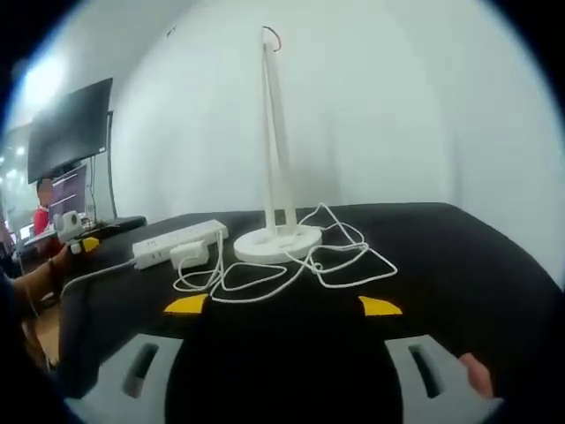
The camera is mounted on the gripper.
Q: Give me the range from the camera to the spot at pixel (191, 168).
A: 84.6 cm
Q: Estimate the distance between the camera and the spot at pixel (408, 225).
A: 28.9 cm
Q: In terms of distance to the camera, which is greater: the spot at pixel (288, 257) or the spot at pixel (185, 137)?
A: the spot at pixel (185, 137)
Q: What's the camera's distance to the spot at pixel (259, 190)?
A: 69.1 cm
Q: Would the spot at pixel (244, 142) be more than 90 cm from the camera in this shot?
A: nope
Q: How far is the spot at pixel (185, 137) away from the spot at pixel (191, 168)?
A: 17.8 cm
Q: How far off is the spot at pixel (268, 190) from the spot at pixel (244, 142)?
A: 47.6 cm
